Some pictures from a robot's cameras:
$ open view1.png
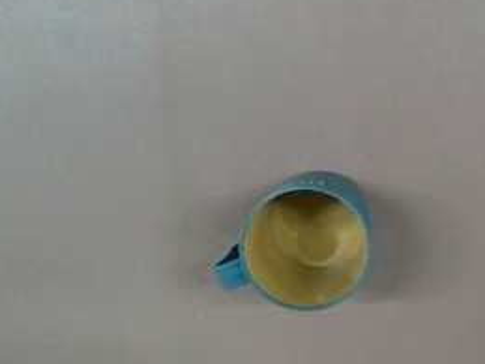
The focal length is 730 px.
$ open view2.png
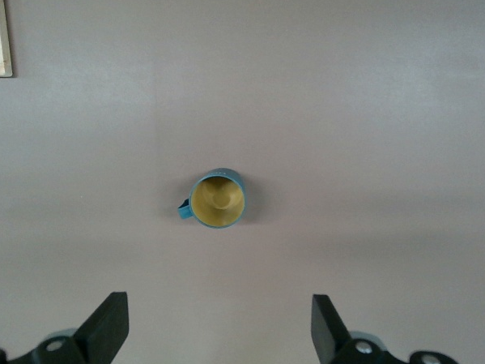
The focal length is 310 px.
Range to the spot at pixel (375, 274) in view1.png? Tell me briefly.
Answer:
21.5 inches, roughly.
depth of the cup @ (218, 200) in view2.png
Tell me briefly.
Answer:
21.9 inches from the camera.
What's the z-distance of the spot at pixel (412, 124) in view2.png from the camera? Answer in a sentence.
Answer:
I'd estimate 20.6 inches.
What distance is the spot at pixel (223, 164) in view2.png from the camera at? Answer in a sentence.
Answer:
Its depth is about 21.4 inches.
